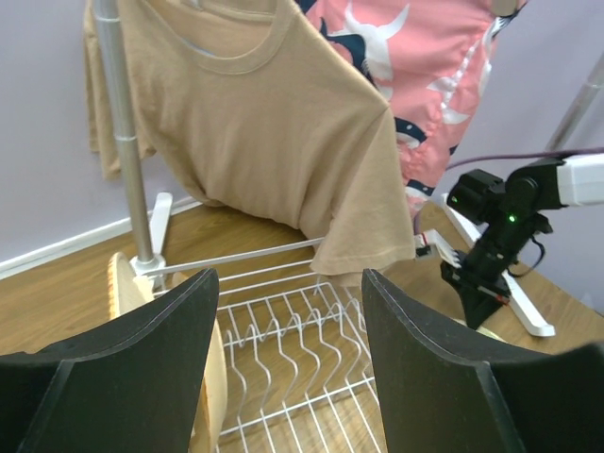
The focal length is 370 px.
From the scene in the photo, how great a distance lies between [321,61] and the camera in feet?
1.144

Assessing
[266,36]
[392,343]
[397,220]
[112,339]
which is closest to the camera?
[112,339]

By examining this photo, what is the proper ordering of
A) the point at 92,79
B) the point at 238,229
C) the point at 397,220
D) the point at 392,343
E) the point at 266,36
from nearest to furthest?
1. the point at 392,343
2. the point at 266,36
3. the point at 397,220
4. the point at 92,79
5. the point at 238,229

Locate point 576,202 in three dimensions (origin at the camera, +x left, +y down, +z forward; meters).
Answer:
(-0.319, -0.034, 0.429)

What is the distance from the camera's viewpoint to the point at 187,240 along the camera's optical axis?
2.187 ft

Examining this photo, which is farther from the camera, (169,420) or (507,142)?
(507,142)

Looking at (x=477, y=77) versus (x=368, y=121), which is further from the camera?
(x=368, y=121)

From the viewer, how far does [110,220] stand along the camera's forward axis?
667 mm

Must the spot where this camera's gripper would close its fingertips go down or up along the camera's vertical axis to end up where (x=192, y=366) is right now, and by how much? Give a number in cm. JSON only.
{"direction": "down", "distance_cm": 2.4}

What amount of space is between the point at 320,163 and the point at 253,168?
0.133 metres

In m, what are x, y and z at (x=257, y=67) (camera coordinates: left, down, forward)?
(0.051, -0.175, 0.394)

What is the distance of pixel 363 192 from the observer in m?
0.397

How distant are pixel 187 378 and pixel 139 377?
0.033 meters

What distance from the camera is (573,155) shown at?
0.448 m

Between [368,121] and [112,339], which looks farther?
[368,121]

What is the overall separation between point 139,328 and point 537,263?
2.830 ft

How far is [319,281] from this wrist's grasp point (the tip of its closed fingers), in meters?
0.498

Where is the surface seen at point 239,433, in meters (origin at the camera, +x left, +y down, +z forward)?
(0.079, 0.247, 0.446)

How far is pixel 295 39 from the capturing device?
1.139 ft

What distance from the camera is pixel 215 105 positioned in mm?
475

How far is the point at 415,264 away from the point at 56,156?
63.1 centimetres

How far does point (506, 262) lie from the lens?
1.734ft

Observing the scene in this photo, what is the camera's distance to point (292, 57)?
14.25 inches

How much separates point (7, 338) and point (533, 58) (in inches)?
37.48

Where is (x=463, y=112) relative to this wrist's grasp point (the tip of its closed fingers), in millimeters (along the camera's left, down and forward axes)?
(-154, -128, 190)

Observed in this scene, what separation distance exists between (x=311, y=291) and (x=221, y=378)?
306 millimetres

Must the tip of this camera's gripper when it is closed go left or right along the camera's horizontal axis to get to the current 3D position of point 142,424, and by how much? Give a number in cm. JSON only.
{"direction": "left", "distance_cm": 2.9}
